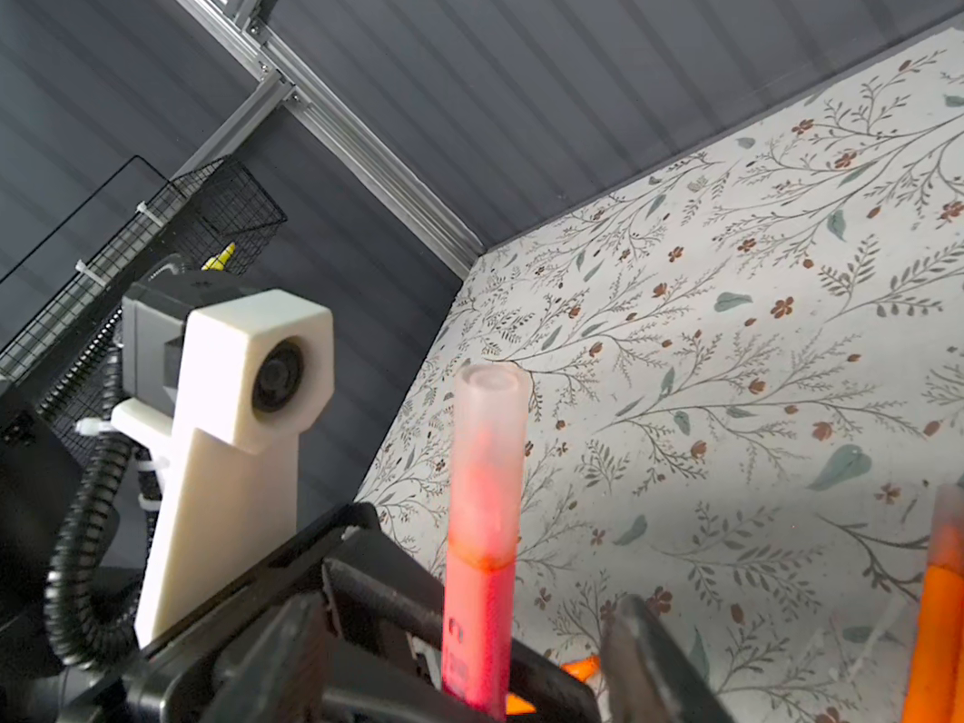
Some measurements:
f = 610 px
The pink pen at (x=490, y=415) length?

0.070 metres

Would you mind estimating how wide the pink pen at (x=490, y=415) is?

0.014 metres

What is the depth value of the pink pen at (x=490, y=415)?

0.116 metres

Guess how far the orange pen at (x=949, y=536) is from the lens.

0.256 metres

